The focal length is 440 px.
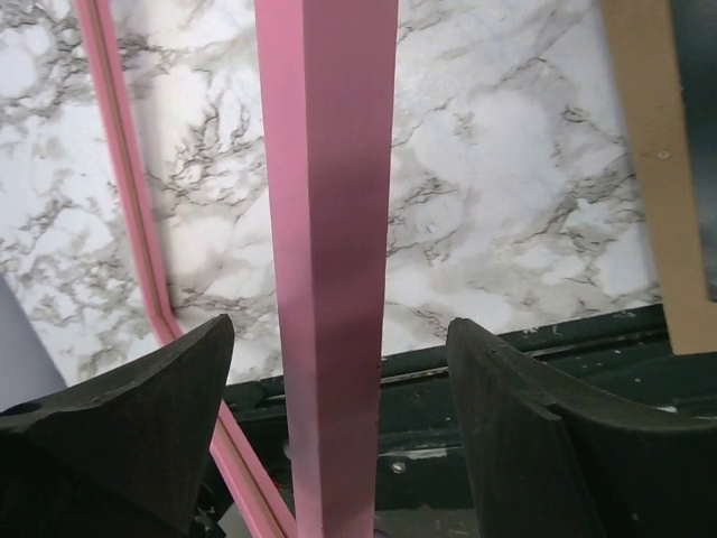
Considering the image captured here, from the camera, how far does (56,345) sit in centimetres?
53.3

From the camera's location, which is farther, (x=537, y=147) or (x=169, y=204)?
(x=169, y=204)

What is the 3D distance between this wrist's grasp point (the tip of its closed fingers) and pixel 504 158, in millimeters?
176

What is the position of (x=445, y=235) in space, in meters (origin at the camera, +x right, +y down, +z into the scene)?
(0.057, -0.026, 0.299)

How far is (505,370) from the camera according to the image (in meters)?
0.096

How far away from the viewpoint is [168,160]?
367 millimetres

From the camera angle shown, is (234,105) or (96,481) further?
(234,105)

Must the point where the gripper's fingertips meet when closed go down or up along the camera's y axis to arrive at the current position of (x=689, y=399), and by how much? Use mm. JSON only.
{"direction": "down", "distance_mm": 61}

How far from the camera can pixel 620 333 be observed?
28.1 cm

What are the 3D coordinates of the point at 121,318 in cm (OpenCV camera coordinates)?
(-25.6, 4.7, 46.6)

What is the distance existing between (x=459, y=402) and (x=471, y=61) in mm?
208

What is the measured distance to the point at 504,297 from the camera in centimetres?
29.8

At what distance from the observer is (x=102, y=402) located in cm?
7.7

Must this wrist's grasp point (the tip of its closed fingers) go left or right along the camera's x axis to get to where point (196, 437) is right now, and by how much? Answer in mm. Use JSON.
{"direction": "left", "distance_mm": 36}

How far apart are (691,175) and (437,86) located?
146 mm

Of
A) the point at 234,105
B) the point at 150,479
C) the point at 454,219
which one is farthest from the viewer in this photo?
the point at 234,105

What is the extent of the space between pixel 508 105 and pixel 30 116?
43.3cm

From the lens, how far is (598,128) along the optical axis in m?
0.244

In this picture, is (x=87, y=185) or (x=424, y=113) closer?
(x=424, y=113)

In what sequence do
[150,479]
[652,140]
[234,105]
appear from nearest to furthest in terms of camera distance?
[150,479]
[652,140]
[234,105]

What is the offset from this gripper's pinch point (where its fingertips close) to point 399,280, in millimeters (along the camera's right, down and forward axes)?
(34, -14, 175)

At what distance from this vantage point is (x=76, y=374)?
0.539 meters

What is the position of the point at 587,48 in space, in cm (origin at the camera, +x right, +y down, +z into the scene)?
(12.2, -12.1, 23.3)

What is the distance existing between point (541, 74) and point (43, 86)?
421mm

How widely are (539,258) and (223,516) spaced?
37.2 centimetres

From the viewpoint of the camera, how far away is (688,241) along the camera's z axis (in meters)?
0.233

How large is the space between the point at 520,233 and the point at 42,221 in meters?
0.476
